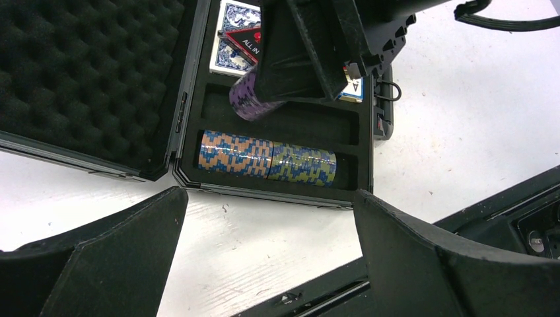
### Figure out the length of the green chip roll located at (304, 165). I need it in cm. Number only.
6.5

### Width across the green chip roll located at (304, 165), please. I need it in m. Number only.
0.036

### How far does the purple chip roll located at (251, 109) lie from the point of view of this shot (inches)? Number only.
9.4

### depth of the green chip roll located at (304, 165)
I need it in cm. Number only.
28.2

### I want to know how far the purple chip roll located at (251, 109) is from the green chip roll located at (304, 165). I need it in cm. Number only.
7.9

